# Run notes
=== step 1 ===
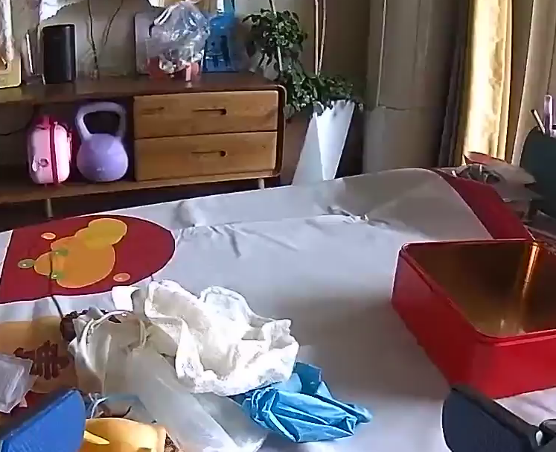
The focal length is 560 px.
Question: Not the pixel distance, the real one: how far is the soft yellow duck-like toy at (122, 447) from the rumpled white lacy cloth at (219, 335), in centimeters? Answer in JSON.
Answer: {"result_cm": 12.7}

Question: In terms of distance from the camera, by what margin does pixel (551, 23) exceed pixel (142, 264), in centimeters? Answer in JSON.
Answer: {"result_cm": 112.9}

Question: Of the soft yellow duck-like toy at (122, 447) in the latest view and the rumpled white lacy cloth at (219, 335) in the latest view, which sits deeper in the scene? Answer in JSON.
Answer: {"result": "rumpled white lacy cloth"}

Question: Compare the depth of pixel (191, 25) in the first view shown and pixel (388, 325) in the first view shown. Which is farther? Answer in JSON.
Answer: {"result": "pixel (191, 25) in the first view shown"}

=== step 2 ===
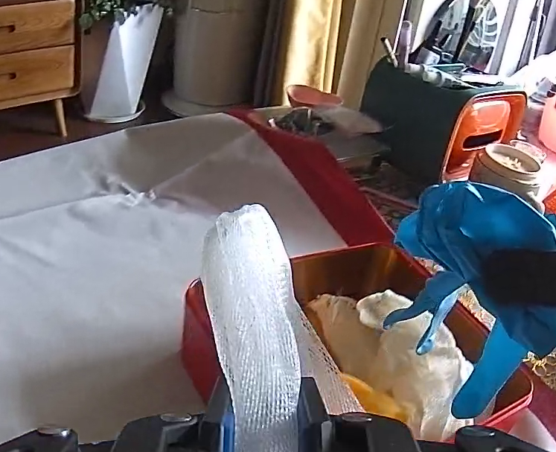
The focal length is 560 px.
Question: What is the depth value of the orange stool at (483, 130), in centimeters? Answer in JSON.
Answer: {"result_cm": 65.9}

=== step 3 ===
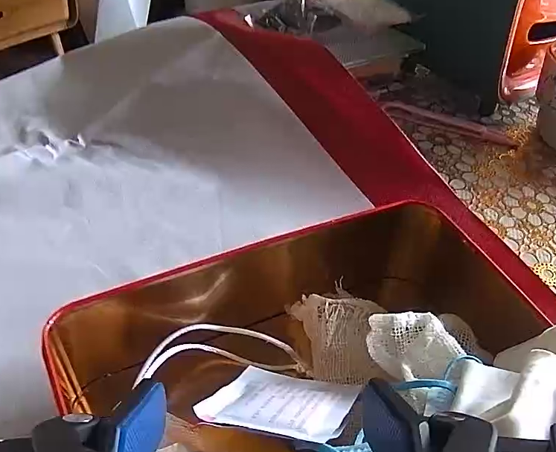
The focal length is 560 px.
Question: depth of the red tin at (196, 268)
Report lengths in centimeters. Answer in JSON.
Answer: {"result_cm": 22.5}

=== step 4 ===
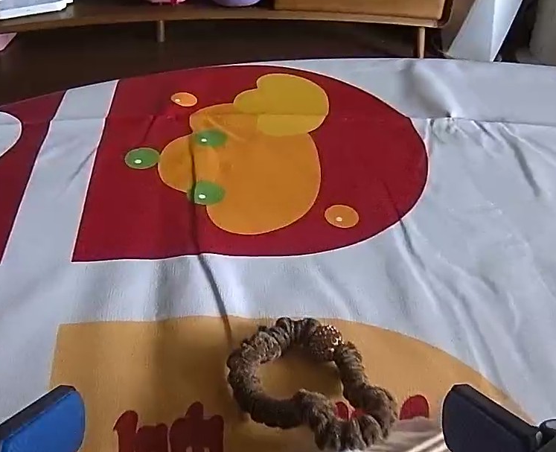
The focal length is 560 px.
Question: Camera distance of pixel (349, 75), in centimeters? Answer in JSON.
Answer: {"result_cm": 45.0}

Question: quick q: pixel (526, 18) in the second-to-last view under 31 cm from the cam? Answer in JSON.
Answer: {"result": false}

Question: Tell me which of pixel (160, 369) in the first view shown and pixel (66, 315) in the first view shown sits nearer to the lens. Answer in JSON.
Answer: {"result": "pixel (160, 369) in the first view shown"}

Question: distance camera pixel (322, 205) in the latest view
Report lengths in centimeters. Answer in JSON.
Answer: {"result_cm": 31.8}

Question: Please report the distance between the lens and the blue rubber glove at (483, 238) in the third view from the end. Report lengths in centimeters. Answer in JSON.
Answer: {"result_cm": 17.8}

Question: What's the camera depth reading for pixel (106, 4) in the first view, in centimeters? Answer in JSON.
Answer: {"result_cm": 192.9}

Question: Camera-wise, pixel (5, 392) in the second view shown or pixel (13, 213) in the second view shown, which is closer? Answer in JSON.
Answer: {"result": "pixel (5, 392) in the second view shown"}

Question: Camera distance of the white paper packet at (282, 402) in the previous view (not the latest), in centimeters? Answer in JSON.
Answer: {"result_cm": 19.4}

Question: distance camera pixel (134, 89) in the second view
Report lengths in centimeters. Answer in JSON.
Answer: {"result_cm": 184.0}

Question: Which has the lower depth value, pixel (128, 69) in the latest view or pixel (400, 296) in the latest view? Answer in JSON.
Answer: {"result": "pixel (400, 296) in the latest view"}

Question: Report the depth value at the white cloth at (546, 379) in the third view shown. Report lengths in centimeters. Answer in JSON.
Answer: {"result_cm": 14.7}

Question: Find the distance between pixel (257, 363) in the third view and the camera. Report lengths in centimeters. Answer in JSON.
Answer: {"result_cm": 25.2}

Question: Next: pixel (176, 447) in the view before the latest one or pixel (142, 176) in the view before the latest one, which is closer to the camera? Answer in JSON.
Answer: {"result": "pixel (176, 447) in the view before the latest one"}

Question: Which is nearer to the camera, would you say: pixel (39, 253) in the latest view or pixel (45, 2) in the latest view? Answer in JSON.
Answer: {"result": "pixel (39, 253) in the latest view"}

